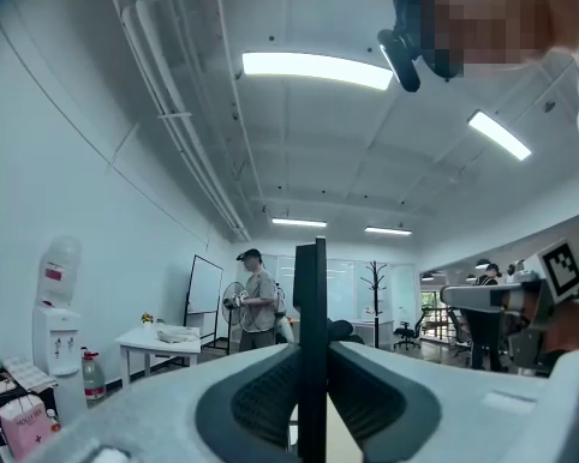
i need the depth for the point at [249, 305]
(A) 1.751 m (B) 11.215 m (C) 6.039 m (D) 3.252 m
(A) 1.751 m
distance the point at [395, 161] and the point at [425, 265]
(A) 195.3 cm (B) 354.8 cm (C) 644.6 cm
(B) 354.8 cm
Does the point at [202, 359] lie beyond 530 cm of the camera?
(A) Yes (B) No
(B) No
